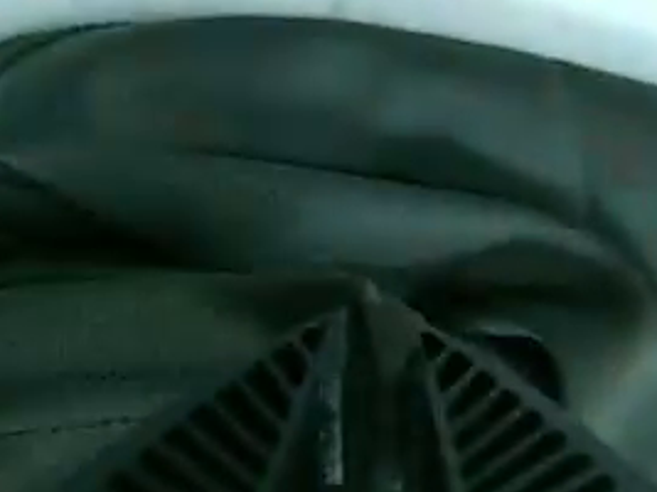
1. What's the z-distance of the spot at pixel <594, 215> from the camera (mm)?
approximately 168 mm
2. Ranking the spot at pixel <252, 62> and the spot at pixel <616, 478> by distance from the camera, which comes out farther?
the spot at pixel <252, 62>
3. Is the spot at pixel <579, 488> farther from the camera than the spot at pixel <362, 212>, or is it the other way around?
the spot at pixel <362, 212>
